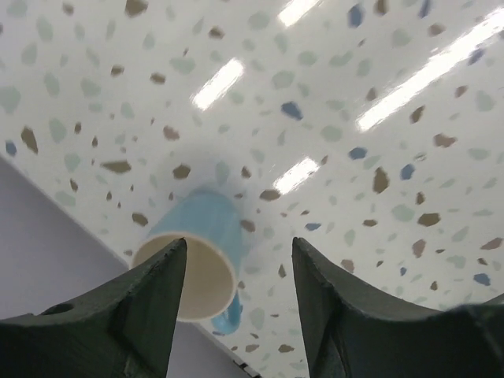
In this wrist-cam shot, is the light blue mug on the left or the right side of the fingers? Reply in plain English.
Answer:
Relative to my fingers, the light blue mug is on my left.
Estimate how much forward motion is left before the fingertips come level with the light blue mug. Reply in plain English.
Answer:
Counting only the direction the gripper points, the light blue mug is ahead of the jaw tips by 7.0 cm.
Does the end effector have to travel left to line up with the handle? Write 1 for yes and 0 for no.
Answer:
1
What is the forward (approach-axis) distance from the jaw tips to the handle? Reply in plain English.
Answer:
The axial distance from the jaws to the handle is 0.7 cm.
